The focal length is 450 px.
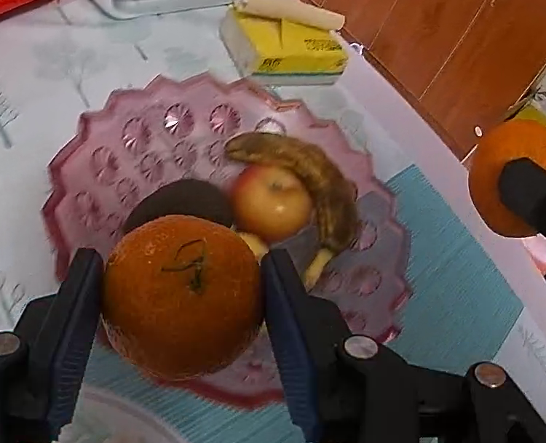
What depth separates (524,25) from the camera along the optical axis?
1418 mm

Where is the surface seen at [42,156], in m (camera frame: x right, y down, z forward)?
(-0.197, -0.053, 0.346)

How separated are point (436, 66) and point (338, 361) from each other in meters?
1.966

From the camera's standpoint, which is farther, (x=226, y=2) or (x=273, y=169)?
(x=226, y=2)

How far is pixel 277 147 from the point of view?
1.224 ft

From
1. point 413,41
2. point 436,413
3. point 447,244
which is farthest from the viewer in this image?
point 413,41

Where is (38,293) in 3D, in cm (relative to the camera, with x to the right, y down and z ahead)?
(-16.4, 5.7, 28.7)

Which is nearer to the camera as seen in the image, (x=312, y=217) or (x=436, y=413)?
(x=436, y=413)

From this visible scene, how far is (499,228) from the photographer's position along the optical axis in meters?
0.162

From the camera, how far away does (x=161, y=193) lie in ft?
1.026

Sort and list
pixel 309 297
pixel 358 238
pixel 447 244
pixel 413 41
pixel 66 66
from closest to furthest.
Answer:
1. pixel 309 297
2. pixel 358 238
3. pixel 66 66
4. pixel 447 244
5. pixel 413 41

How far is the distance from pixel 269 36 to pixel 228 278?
433mm

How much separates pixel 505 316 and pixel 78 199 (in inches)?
18.03

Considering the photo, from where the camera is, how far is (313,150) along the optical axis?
0.377 meters

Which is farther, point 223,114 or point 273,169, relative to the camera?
point 223,114

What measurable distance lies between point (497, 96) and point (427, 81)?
346 mm

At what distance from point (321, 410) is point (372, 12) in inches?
83.92

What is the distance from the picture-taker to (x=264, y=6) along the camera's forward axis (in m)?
0.463

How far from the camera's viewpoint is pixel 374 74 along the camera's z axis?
0.624 m

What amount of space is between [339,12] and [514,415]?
2244 millimetres

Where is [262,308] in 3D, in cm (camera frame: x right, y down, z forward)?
(-0.2, 2.3, 11.6)

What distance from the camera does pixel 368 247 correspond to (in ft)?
1.209

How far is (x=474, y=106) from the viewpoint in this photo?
173.2 centimetres
